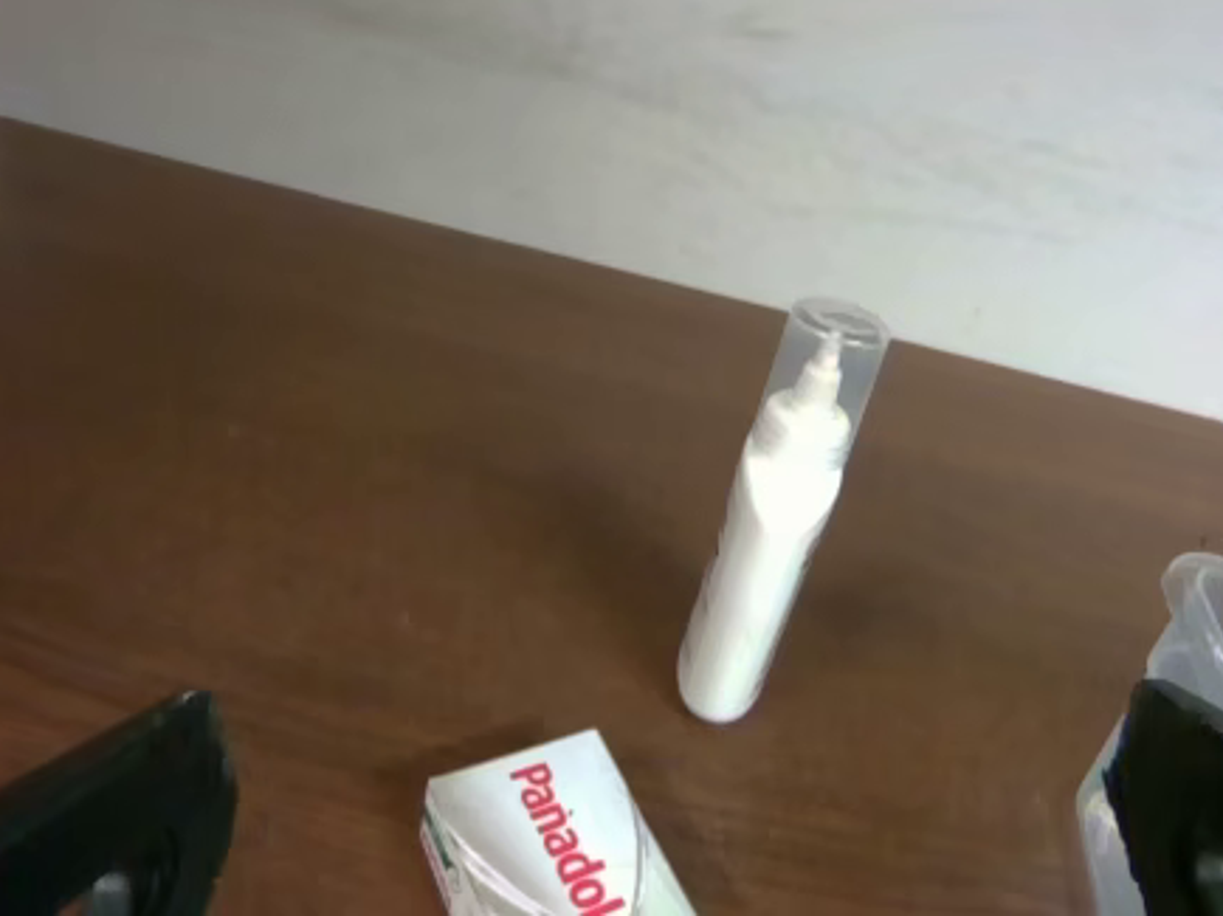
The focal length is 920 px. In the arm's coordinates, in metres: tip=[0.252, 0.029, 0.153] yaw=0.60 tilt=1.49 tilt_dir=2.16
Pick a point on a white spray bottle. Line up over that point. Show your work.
White spray bottle: pixel (832, 348)
Spot straight below the gripper: below the picture
Gap right in the picture ≈ 0.049 m
Gap up in the picture ≈ 0.165 m
Picture right, in the arm's axes = (cos(yaw), sin(yaw)) = (cos(0.60), sin(0.60)) = (0.825, 0.565)
Picture up, in the arm's axes = (-sin(yaw), cos(yaw)) = (-0.565, 0.825)
Move = gap right × picture right + gap up × picture up = 0.049 × (0.825, 0.565) + 0.165 × (-0.565, 0.825) = (-0.053, 0.164) m
Goal = tip + move = (0.252, 0.029) + (-0.053, 0.164) = (0.199, 0.193) m
Length of the move = √((-0.053)² + 0.164²) = 0.172 m
Lined up before the move (within 0.02 m)? 0.172 ≥ 0.02, so no
